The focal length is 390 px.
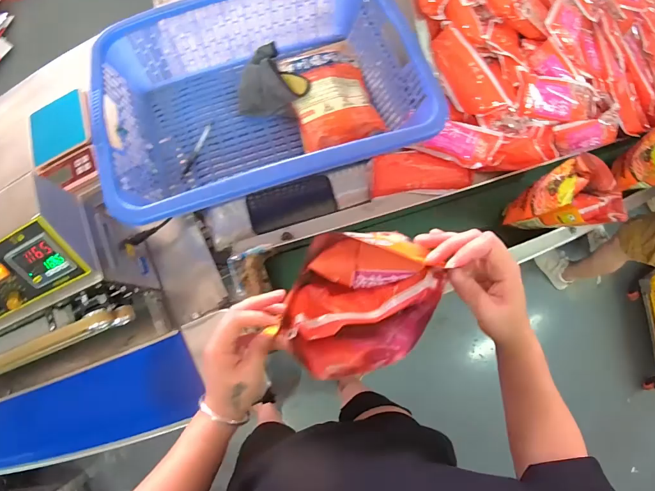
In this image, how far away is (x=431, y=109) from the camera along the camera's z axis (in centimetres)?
59.7

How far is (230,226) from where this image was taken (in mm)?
732

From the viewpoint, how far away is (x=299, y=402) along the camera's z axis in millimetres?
1444

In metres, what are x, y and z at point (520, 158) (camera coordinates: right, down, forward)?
(0.390, -0.170, 0.710)

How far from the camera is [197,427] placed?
0.37 metres

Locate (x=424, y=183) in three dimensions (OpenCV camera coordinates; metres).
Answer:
(0.188, -0.117, 0.734)

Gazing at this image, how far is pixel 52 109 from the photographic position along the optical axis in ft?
2.17

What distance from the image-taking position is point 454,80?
2.337 feet

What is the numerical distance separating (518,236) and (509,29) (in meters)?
0.45

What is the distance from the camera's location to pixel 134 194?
59.6 cm

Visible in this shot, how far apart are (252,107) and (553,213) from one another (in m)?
0.60

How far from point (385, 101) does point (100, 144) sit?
0.56m

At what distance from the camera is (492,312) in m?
0.34

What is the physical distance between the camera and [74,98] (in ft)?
2.22

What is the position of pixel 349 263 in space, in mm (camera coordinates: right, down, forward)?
(23, 19, 405)

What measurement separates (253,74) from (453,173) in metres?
0.45

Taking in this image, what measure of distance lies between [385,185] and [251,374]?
0.49 metres
